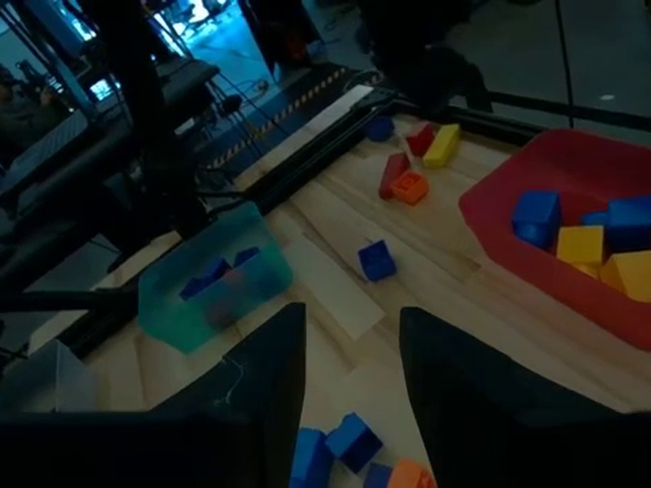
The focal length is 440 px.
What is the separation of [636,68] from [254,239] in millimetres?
1985

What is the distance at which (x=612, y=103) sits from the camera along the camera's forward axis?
5.737 ft

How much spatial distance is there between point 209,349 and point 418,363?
1.525 ft

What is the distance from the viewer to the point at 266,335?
3.36 inches

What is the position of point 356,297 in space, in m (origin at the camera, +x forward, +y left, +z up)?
(0.468, -0.032, -0.057)

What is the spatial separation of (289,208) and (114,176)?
45.6 centimetres

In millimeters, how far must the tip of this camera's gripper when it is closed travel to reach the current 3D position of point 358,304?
353

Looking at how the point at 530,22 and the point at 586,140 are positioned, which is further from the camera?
the point at 530,22

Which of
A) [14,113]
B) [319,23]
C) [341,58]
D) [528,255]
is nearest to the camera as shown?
[528,255]

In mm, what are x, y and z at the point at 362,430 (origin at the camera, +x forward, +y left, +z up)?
(324, -27, -138)

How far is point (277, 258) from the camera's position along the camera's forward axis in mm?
510

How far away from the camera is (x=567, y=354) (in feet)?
1.073

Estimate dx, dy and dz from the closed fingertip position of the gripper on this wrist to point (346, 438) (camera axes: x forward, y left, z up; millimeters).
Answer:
(216, -7, -126)

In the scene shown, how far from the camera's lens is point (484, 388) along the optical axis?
2.58 inches

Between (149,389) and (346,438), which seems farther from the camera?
(149,389)

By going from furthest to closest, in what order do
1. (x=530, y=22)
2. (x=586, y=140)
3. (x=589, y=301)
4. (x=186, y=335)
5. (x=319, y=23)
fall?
(x=319, y=23)
(x=530, y=22)
(x=186, y=335)
(x=586, y=140)
(x=589, y=301)

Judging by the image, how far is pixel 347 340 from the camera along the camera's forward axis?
0.431m

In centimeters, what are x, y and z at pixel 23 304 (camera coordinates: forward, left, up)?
(56.2, 39.6, -7.9)

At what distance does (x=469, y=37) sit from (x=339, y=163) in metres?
2.564

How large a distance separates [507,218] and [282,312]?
36.7 centimetres

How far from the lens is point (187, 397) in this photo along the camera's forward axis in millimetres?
61

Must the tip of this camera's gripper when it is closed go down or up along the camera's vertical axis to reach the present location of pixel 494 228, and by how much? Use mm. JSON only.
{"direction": "up", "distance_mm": 32}

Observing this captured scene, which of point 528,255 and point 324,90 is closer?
point 528,255

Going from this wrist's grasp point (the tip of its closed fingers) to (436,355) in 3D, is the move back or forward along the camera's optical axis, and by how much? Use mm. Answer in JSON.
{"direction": "back", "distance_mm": 28}

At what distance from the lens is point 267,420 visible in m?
0.062

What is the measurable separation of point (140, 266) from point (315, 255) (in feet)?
1.190

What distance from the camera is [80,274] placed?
92.6cm
